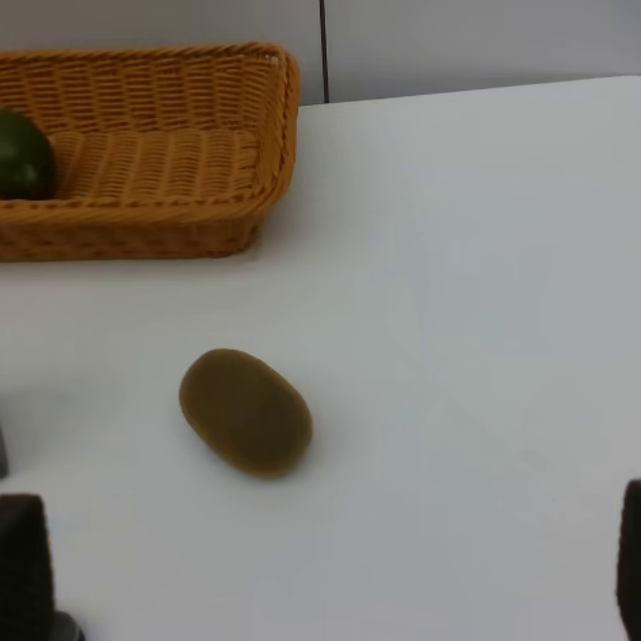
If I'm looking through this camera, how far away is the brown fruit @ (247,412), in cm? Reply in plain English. The camera sees the brown fruit @ (247,412) at a depth of 42.5 centimetres.
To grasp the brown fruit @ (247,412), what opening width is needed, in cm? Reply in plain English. The breadth of the brown fruit @ (247,412) is about 5.4 centimetres.
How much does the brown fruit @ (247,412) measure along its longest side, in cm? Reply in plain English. From one end to the other, the brown fruit @ (247,412) is roughly 8.2 centimetres.
